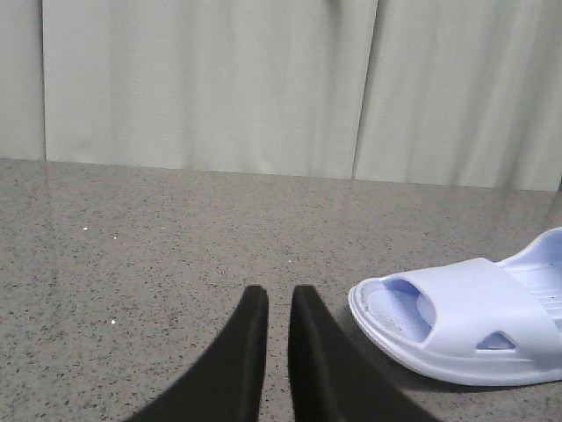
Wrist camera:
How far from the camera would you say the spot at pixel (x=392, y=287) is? roughly 35.1 cm
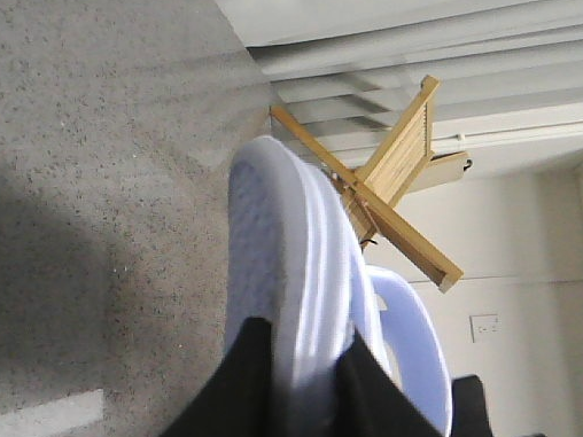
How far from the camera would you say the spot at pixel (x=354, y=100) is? roughly 110.1 cm
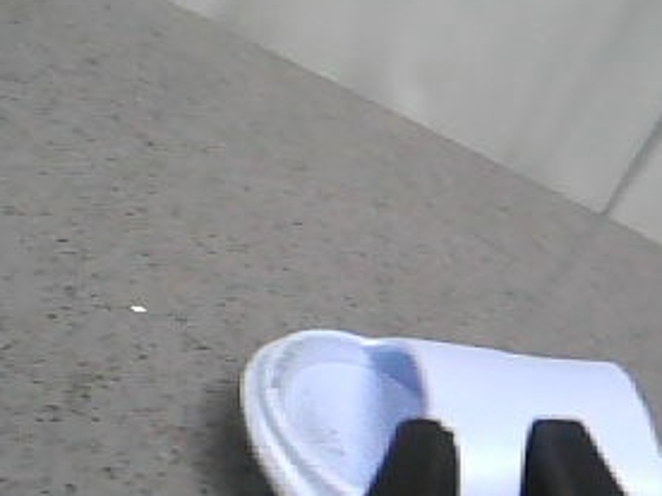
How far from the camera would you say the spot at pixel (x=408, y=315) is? roughly 48.5 cm
